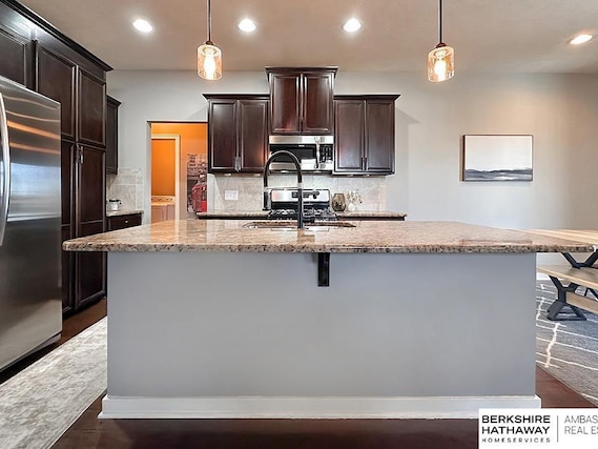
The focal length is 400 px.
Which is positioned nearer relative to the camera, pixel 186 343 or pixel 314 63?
pixel 186 343

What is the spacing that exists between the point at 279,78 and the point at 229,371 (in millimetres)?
3398

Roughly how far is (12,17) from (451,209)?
4.71m

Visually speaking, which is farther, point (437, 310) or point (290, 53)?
point (290, 53)

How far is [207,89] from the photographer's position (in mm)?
4976

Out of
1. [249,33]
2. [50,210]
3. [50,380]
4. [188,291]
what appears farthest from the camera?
[249,33]

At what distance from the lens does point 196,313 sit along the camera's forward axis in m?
1.85

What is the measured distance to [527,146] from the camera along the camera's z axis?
16.6 feet

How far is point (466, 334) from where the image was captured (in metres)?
1.87

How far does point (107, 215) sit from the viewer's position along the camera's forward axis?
4078 mm

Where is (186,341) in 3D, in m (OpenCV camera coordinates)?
(-0.52, 0.54, 1.86)

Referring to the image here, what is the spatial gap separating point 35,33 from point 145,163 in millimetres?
2207

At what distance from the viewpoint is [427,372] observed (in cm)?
188

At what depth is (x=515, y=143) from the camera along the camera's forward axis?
16.6ft

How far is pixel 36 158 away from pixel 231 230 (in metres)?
1.49

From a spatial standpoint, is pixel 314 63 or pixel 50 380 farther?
pixel 314 63

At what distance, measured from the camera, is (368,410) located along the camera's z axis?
1.88 metres

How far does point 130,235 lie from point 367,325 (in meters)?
1.14

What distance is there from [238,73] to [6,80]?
3021mm

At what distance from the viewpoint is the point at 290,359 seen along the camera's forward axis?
1.87 m

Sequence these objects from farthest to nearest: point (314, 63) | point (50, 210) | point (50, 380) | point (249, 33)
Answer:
point (314, 63) > point (249, 33) > point (50, 210) > point (50, 380)

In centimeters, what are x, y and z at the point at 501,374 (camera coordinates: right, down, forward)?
(94, 70, 188)

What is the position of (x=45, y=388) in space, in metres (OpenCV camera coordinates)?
(-1.38, 0.89, 2.19)
